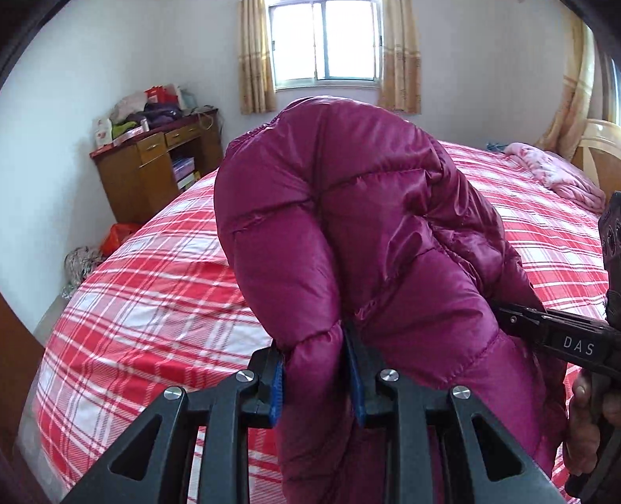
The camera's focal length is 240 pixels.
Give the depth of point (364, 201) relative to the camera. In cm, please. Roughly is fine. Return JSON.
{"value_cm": 12}
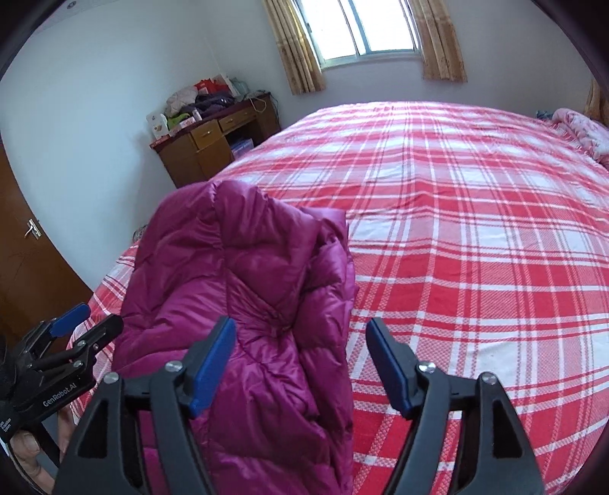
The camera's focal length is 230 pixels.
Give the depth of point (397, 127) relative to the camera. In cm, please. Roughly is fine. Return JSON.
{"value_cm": 55}
